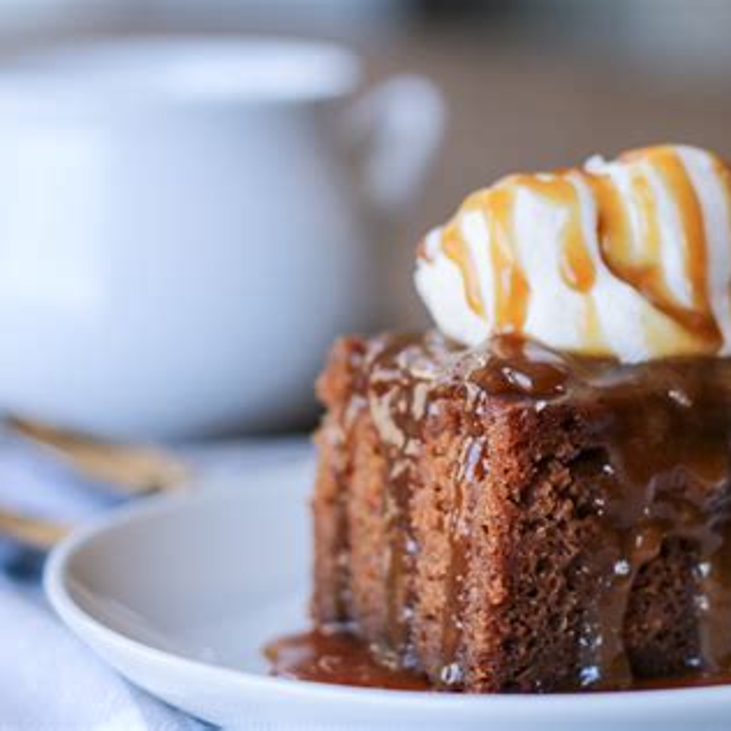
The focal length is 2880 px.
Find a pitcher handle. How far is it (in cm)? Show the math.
Location: (396, 139)
Endpoints: (382, 218), (408, 75)
Span in pixels = sqrt((408 - 382)^2 + (218 - 75)^2) = 145 px
Physical span ≈ 3.4 cm
Depth = focal length * physical span / span in pixels = 2880 * 3.4 / 145 = 67.5 cm
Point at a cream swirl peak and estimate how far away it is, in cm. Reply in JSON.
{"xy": [604, 257], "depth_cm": 43.8}
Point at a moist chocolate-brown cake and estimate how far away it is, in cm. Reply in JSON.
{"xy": [577, 510], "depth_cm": 42.2}
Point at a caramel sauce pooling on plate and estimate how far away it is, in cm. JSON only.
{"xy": [366, 667], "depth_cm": 45.5}
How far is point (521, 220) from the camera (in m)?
0.435
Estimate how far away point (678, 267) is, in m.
0.439
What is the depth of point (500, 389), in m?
0.416
